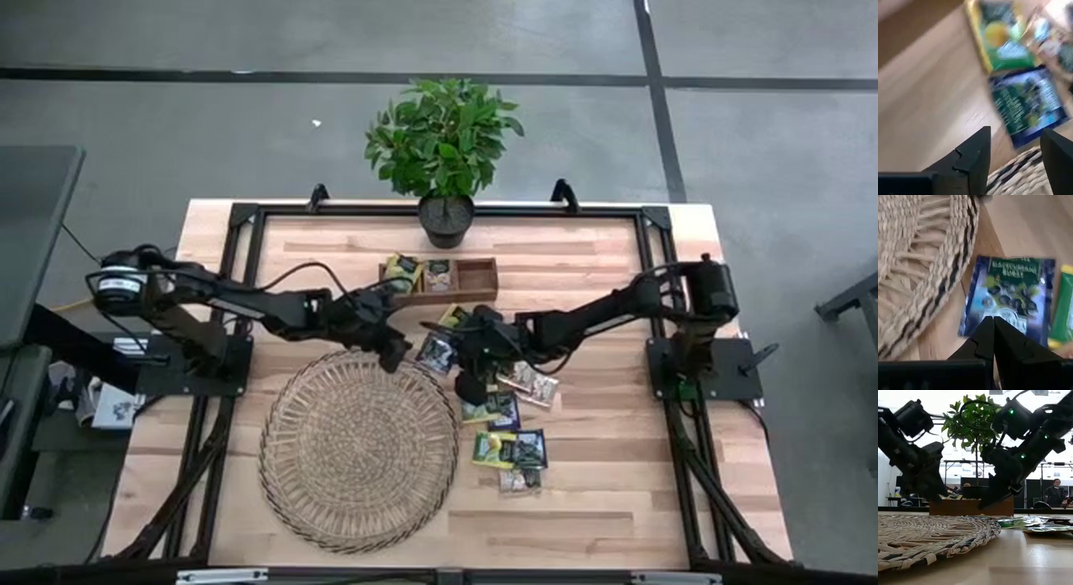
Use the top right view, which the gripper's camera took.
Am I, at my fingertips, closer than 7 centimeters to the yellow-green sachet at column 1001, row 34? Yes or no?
No.
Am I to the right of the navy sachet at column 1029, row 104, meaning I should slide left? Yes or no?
No.
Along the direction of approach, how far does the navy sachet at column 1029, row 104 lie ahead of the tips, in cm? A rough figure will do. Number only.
6
